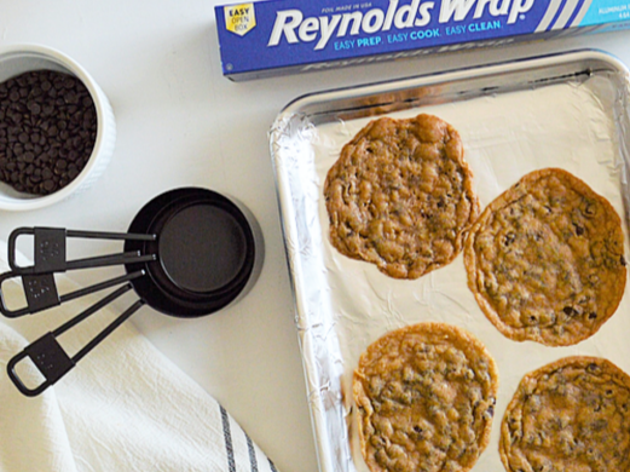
Depth to pixel <271, 226>, please. [millimeters] Number only.
=> 701
Let me know the depth of the measuring cup handle at <57, 354>. [millimeters] Number only.
=> 632
What depth does the camera see the golden brown cookie at <547, 259> at? [millimeters] Number only.
=> 679
